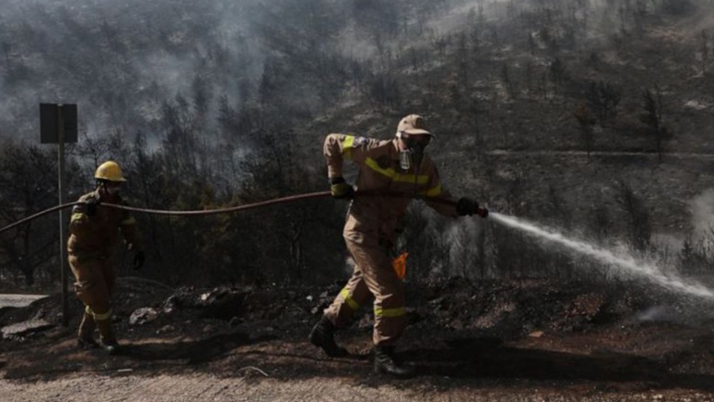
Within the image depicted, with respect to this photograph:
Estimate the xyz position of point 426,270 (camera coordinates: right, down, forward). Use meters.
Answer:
(3.33, 3.33, 29.12)

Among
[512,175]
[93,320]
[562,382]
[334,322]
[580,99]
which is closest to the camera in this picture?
[562,382]

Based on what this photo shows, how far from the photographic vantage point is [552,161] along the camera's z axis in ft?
196

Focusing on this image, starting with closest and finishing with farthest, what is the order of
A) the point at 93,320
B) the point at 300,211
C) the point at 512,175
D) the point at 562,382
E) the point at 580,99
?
1. the point at 562,382
2. the point at 93,320
3. the point at 300,211
4. the point at 512,175
5. the point at 580,99

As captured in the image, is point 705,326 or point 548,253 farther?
point 548,253

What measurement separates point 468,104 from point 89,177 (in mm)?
50684

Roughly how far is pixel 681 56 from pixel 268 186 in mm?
66328

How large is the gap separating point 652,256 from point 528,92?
45792 mm

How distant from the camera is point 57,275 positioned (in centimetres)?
2800

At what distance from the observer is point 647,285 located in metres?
5.46

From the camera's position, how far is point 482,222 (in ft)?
121

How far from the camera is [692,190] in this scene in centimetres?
4978

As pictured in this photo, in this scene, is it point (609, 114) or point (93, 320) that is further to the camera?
point (609, 114)

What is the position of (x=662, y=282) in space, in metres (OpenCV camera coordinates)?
(2.85, 0.76, 5.63)

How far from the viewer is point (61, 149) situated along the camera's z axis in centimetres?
693

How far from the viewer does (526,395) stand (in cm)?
363

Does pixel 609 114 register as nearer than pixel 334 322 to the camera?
No

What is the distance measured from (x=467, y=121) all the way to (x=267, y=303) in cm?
6621

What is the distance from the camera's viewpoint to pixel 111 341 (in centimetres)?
553

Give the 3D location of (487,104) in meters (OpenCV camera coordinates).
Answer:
(15.84, -11.78, 73.46)

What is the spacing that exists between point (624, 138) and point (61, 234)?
62903 mm

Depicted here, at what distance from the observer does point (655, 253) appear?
108 ft

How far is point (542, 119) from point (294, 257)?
49307mm
